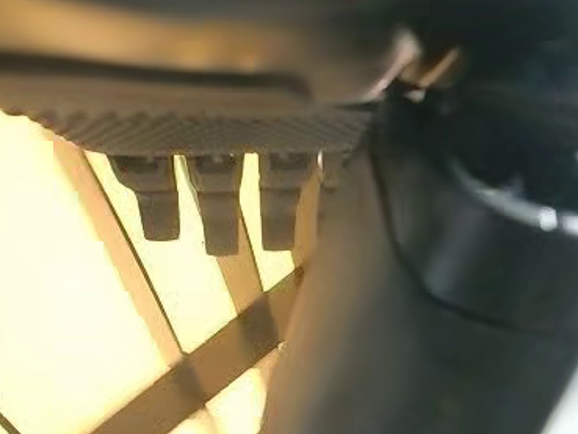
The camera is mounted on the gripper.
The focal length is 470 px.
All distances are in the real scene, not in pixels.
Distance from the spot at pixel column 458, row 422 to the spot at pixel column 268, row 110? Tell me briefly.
Somewhere around 4.6 centimetres.

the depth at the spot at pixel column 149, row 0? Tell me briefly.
4.7 centimetres, roughly.

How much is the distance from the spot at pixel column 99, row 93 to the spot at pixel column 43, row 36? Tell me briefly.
1.0 centimetres or so.

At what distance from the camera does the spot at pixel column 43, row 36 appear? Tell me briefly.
Around 5.0 centimetres.

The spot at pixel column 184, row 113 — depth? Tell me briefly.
About 6.7 centimetres from the camera.

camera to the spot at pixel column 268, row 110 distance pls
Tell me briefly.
6.3 centimetres, roughly.

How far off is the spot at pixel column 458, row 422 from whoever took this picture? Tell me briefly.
Somewhere near 5.6 centimetres.

